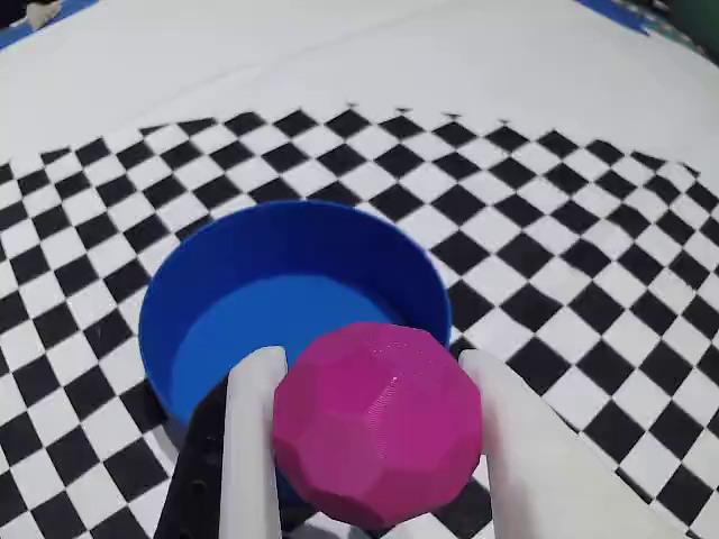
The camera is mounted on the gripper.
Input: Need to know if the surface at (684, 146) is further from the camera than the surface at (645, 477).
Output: yes
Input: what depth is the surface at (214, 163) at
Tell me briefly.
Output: The surface at (214, 163) sits 29.5 cm from the camera.
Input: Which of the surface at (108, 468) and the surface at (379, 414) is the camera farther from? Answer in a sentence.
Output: Seen from the camera, of the surface at (108, 468) and the surface at (379, 414) the further one is the surface at (108, 468).
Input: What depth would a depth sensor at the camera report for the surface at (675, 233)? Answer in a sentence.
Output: In camera coordinates, the surface at (675, 233) has a depth of 28.2 cm.
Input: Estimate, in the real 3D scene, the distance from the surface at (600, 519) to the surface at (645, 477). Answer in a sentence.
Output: The real-world distance between the surface at (600, 519) and the surface at (645, 477) is approximately 14.9 cm.
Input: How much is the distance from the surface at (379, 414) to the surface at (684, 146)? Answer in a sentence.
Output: The distance of the surface at (379, 414) from the surface at (684, 146) is about 32.0 cm.
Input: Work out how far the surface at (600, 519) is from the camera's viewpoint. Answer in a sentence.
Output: Measured from the camera, the surface at (600, 519) is 6.8 cm away.
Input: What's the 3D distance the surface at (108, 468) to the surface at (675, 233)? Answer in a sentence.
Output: The Euclidean distance from the surface at (108, 468) to the surface at (675, 233) measures 27.5 cm.
